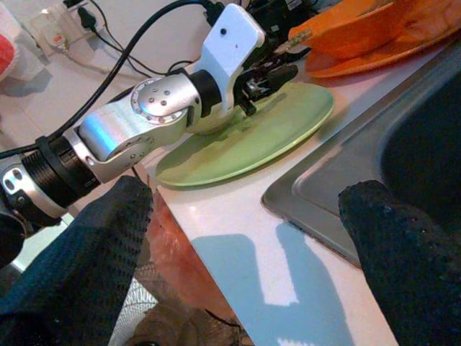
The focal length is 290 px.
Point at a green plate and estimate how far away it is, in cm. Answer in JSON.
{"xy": [295, 112], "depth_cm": 32.6}
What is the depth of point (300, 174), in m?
0.239
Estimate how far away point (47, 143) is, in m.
0.245
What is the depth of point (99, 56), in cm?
69.0
